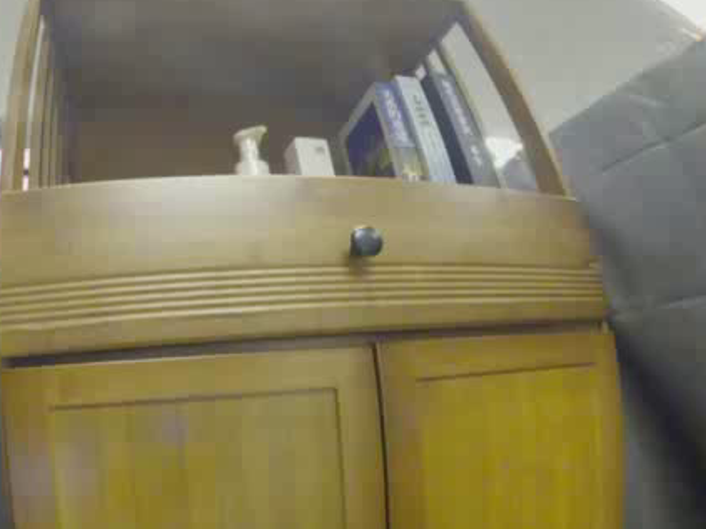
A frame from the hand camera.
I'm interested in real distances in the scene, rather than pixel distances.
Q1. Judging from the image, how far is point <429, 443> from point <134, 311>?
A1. Around 19.7 cm.

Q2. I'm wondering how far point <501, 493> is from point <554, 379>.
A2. Around 10.2 cm.

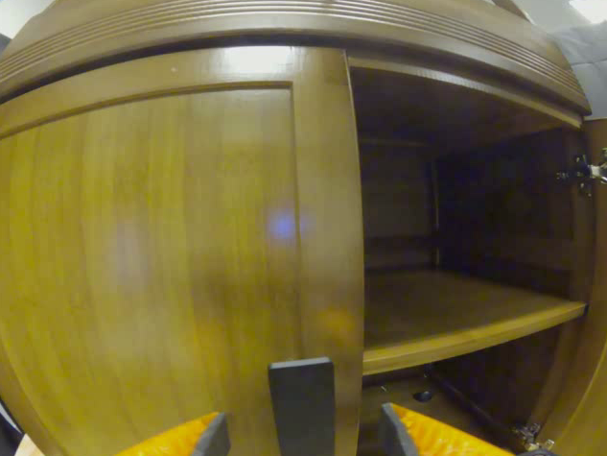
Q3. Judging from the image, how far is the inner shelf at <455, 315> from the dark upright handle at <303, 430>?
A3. Around 21.4 cm.

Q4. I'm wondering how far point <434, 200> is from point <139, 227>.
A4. Around 53.5 cm.

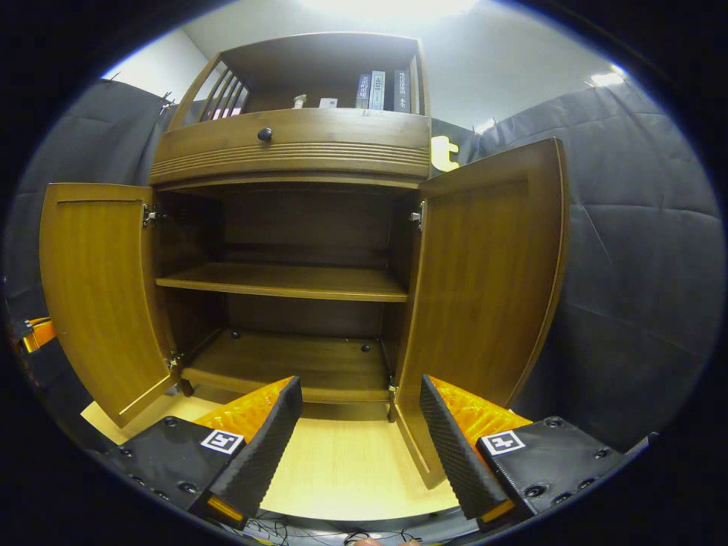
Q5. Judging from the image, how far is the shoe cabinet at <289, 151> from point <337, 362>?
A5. Around 61.8 cm.

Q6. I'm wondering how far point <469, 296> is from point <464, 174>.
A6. Around 16.0 cm.

